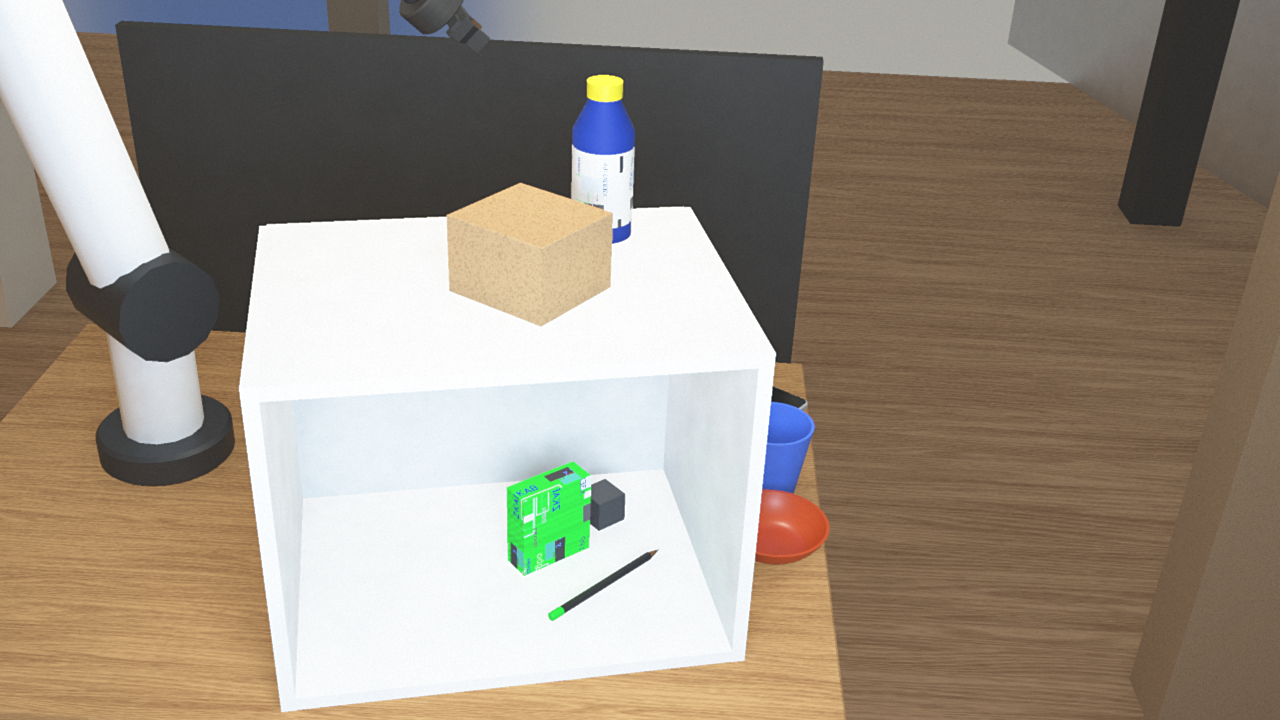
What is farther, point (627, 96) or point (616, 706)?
point (627, 96)

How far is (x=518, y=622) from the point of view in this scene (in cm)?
114.3

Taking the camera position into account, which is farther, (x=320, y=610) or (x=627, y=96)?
(x=627, y=96)

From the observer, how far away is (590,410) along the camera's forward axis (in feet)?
4.281

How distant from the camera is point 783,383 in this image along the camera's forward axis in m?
1.544

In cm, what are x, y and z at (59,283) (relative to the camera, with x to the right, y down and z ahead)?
(-162.2, -21.4, 366.3)

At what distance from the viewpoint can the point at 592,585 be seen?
1.191 meters

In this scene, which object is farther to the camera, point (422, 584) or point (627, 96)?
point (627, 96)

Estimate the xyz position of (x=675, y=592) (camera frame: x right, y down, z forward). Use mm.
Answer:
(32, 210, 1187)

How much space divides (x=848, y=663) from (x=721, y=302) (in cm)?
155.4

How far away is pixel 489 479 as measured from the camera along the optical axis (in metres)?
1.322

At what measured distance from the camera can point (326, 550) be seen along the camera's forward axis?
4.003ft

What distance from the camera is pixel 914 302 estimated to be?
3764mm

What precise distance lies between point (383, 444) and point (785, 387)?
496 mm

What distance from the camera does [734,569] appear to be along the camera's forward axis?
1.095m

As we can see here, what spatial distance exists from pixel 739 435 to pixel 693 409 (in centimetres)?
15.7

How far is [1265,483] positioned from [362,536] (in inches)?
57.75
